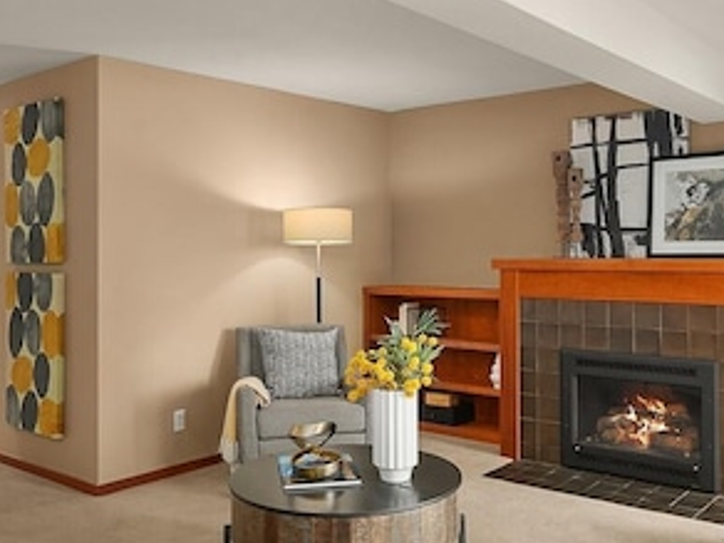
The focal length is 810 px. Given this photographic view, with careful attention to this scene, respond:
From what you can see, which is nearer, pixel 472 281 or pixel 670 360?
pixel 670 360

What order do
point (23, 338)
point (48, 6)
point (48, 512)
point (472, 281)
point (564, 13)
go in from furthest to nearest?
1. point (472, 281)
2. point (23, 338)
3. point (48, 512)
4. point (48, 6)
5. point (564, 13)

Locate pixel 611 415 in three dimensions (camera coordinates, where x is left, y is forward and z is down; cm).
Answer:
(-147, 472, 85)

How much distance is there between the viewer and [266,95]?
5319 millimetres

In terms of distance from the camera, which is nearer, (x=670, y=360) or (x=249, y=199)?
(x=670, y=360)

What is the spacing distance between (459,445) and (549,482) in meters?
0.98

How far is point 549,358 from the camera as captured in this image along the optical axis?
486 centimetres

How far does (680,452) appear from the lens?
4.42 metres

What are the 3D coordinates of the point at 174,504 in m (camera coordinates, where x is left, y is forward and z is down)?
(0.97, 4.18, 1.21)

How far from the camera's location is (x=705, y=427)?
429 centimetres

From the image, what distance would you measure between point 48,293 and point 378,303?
2406mm

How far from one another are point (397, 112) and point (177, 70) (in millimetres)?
1993

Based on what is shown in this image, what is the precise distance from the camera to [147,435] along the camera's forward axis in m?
4.60

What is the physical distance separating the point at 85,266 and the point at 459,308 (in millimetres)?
2636

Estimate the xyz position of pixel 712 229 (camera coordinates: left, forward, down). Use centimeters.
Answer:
(-201, 462, -24)

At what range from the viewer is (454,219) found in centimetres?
592

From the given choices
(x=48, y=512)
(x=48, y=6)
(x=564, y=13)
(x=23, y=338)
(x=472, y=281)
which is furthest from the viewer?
(x=472, y=281)

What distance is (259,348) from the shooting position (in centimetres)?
479

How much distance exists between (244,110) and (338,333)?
5.04 feet

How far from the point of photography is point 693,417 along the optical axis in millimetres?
4426

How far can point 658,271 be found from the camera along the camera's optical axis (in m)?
4.46

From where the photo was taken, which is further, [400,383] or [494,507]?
[494,507]

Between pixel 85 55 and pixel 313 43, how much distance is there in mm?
1278
